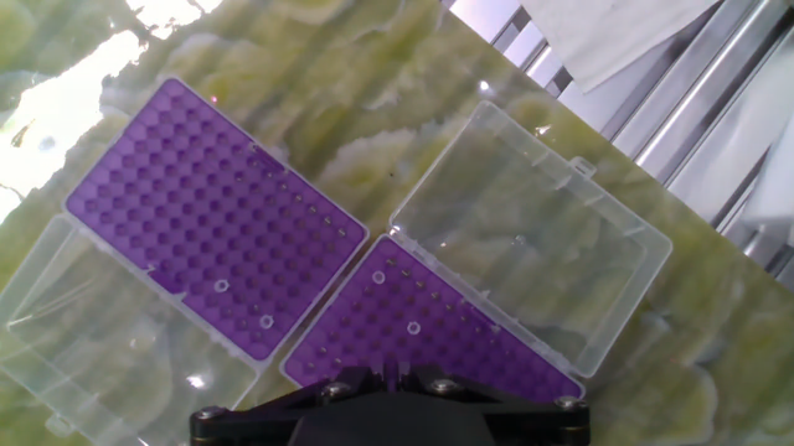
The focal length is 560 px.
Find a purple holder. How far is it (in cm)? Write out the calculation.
Pixel: (202, 209)
Edges: (117, 142), (316, 299)
Apparent span = √((316 - 117)² + (299 - 142)²) = 253 px
Real span ≈ 12.0 cm
Depth = focal length × real span / apparent span = 560 × 12.0 / 253 = 26.6 cm
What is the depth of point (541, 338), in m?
0.311
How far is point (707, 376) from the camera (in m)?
0.315
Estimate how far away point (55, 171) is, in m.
0.308
